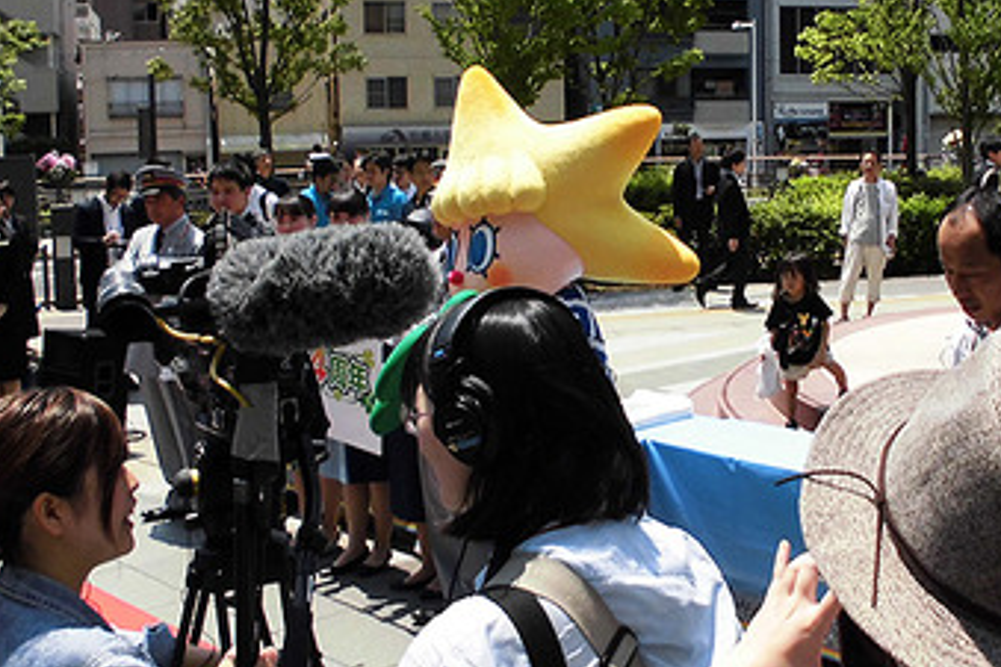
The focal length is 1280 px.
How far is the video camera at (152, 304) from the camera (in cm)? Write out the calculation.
Edge pixels: (91, 321), (210, 321)
Physical size ≈ 35.0 cm
Size in pixels = 210 − 91 = 119 px
Depth = focal length × physical size ÷ size in pixels = 1280 × 35.0 ÷ 119 = 376.5 cm
